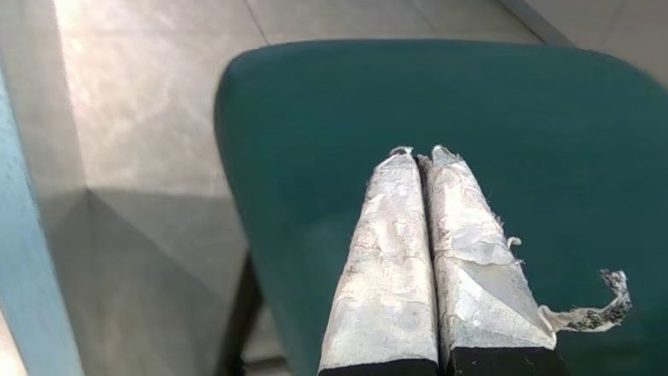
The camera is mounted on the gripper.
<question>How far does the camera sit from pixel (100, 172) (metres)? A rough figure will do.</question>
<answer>Pixel (100, 172) is at a depth of 1.17 metres.</answer>
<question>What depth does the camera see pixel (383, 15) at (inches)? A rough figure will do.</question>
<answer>Relative to the camera, pixel (383, 15) sits at a depth of 76 inches.</answer>
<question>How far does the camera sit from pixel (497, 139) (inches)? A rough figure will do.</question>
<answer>From the lens, pixel (497, 139) is about 17 inches away.</answer>
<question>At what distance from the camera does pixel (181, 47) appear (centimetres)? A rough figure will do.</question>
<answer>Relative to the camera, pixel (181, 47) sits at a depth of 157 centimetres.</answer>
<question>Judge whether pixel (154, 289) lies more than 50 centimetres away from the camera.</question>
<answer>yep</answer>
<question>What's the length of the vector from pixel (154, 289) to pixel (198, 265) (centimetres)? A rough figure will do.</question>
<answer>The direct distance between pixel (154, 289) and pixel (198, 265) works out to 9 centimetres.</answer>
